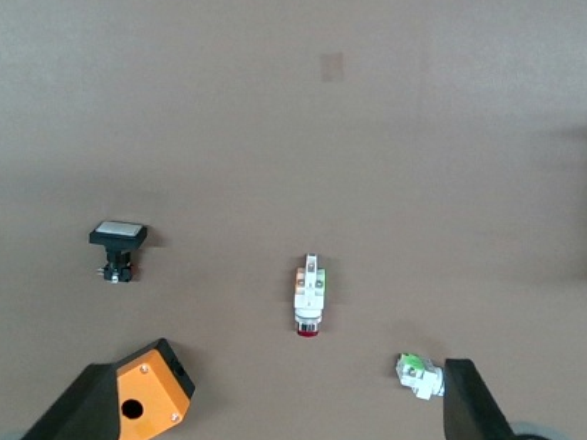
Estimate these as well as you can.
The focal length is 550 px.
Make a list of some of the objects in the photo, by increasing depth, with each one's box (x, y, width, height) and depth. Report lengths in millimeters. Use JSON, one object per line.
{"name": "black plastic part", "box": [88, 222, 60, 60], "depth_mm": 565}
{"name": "black plastic part", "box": [115, 339, 80, 60], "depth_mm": 590}

